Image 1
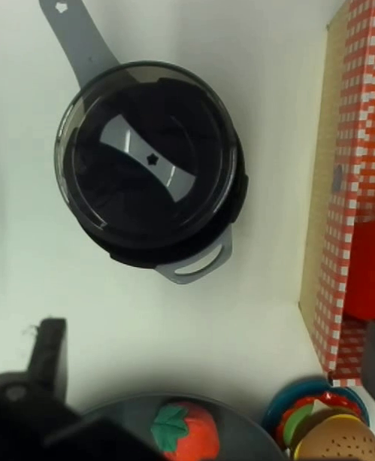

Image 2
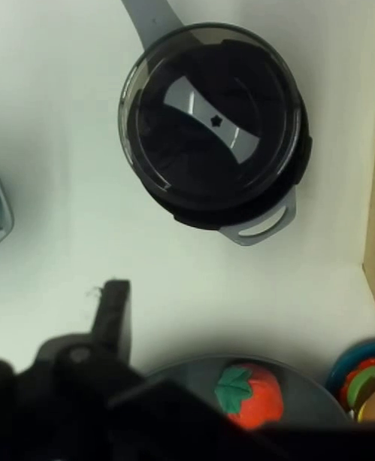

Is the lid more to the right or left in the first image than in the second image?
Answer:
Left.
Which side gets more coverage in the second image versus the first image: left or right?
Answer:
Left.
